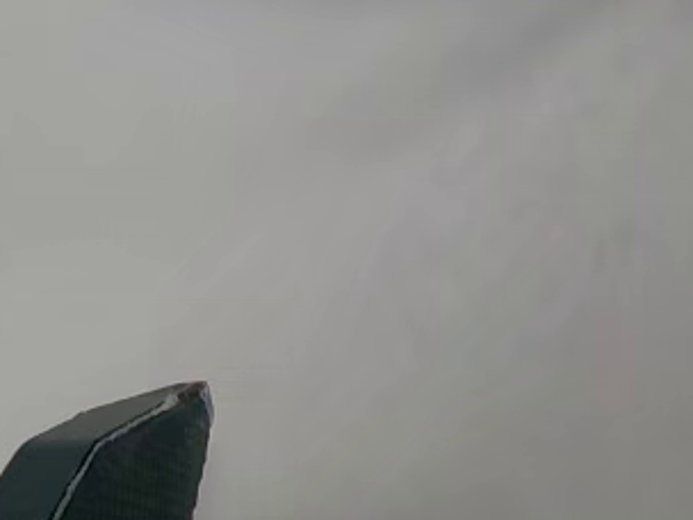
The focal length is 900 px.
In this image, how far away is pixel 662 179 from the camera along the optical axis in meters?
0.14

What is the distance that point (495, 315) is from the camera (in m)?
0.13

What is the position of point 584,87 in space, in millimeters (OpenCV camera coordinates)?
(44, -32, 165)

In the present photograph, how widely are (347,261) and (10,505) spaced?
0.09 m

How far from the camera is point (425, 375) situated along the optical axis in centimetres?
12.6

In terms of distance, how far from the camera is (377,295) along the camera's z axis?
142 mm

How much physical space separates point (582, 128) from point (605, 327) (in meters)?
0.05

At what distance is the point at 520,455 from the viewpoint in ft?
0.36

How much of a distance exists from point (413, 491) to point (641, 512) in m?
0.03

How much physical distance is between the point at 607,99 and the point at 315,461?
3.40 inches

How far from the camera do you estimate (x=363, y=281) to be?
5.72 inches

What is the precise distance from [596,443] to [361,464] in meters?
0.03

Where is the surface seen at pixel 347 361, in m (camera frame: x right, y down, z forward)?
(0.000, 0.015, 0.133)

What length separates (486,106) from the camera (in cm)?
17.1

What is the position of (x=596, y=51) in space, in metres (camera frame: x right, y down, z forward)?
(0.048, -0.040, 0.174)

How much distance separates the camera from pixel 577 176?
0.15m

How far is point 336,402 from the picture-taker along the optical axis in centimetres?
12.6
